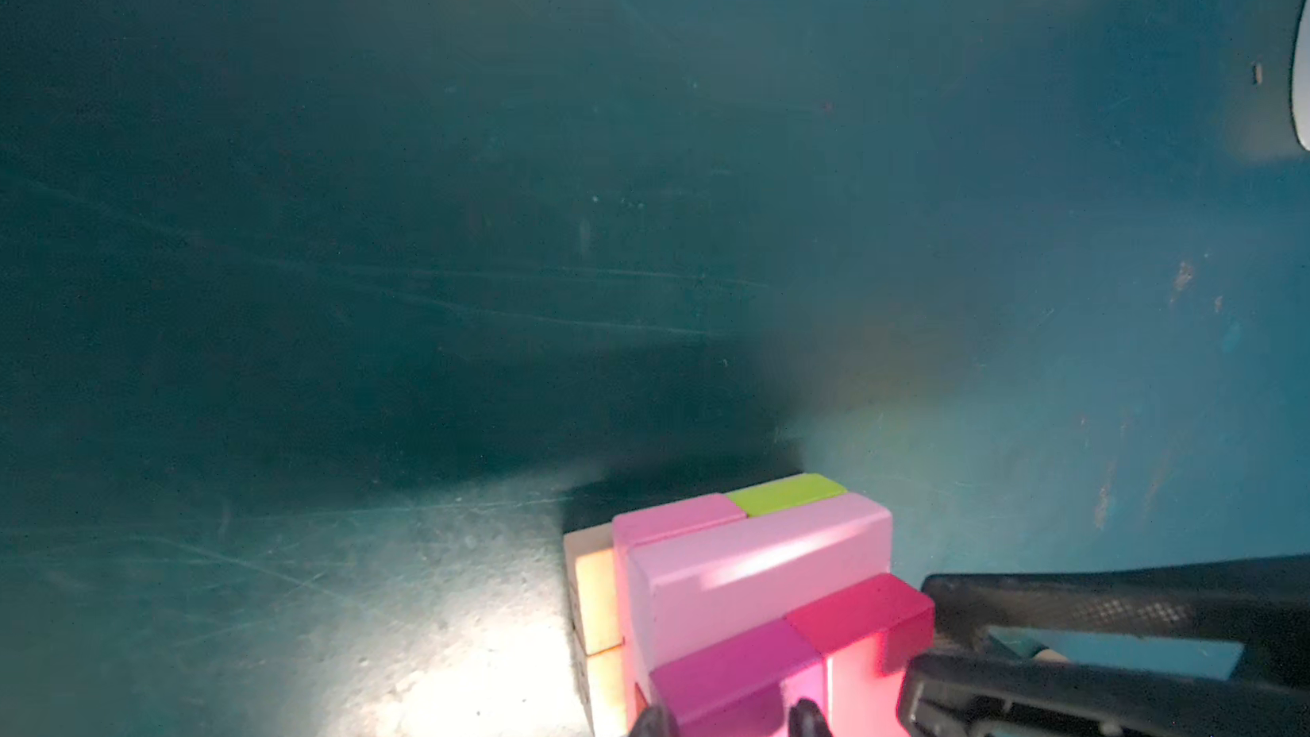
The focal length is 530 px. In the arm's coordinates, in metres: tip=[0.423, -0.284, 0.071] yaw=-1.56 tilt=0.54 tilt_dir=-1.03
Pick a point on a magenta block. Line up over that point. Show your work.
Magenta block: pixel (733, 720)
Going straight down, the gripper lands at: (723, 723)
Offset right in the picture ≈ 0.001 m
Offset up in the picture ≈ 0.000 m
Picture right, in the arm's axes = (cos(yaw), sin(yaw)) = (cos(-1.56), sin(-1.56)) = (0.011, -1.000)
Picture up, in the arm's axes = (-sin(yaw), cos(yaw)) = (1.000, 0.011)
Move = offset right × picture right + offset up × picture up = 0.001 × (0.011, -1.000) + 0.000 × (1.000, 0.011) = (0.000, -0.001) m
Goal = tip + move = (0.423, -0.284) + (0.000, -0.001) = (0.423, -0.285) m
Distance to move = √(0.000² + (-0.001)²) = 0.001 m
Already lined up (within 0.02 m)? 0.001 < 0.02, so yes
